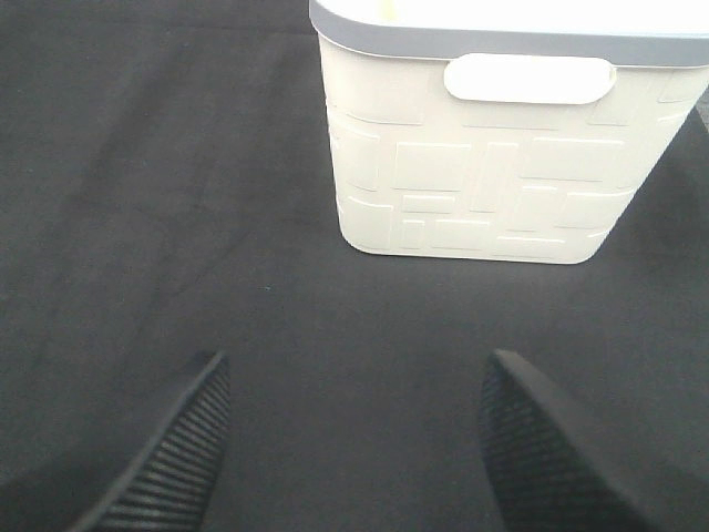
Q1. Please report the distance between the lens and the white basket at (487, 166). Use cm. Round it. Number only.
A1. 37

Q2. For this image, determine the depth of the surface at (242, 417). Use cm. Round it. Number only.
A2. 36

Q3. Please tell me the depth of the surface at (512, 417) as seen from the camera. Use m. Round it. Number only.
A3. 0.10

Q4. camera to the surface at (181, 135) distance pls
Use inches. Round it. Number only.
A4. 21

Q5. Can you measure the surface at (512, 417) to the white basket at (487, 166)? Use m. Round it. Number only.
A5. 0.28

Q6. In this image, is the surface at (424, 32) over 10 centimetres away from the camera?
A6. yes

